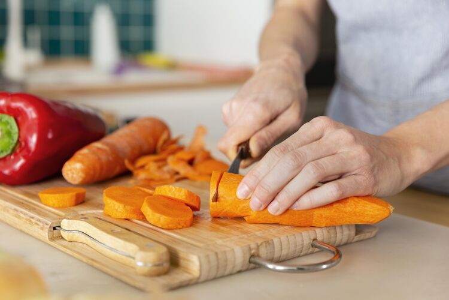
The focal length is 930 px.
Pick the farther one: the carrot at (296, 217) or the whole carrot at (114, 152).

whole carrot

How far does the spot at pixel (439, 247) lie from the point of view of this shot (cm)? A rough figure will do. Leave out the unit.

77

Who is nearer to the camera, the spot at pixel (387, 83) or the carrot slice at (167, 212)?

carrot slice at (167, 212)

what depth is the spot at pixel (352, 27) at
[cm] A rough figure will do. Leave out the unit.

105

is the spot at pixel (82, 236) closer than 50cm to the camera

no

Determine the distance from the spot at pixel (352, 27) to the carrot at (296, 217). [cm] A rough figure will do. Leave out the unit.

37

